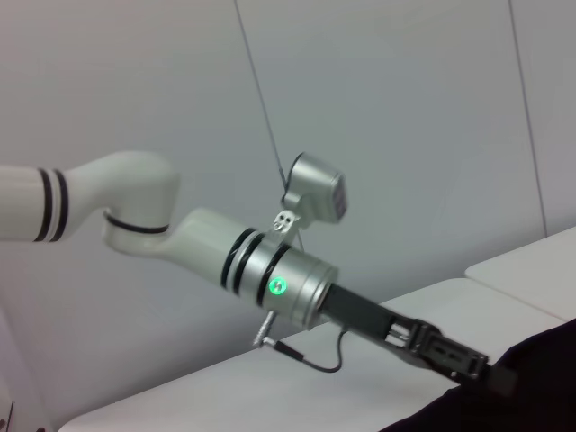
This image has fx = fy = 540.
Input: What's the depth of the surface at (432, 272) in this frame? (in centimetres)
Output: Roughly 87.8 cm from the viewpoint.
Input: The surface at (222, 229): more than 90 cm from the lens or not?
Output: no
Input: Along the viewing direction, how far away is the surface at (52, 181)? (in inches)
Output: I'd say 17.5 in.
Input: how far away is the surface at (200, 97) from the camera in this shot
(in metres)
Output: The camera is 0.738 m from the surface at (200, 97).
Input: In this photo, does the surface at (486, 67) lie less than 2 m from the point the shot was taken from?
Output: yes
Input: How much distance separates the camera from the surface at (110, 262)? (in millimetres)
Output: That's 744 mm.
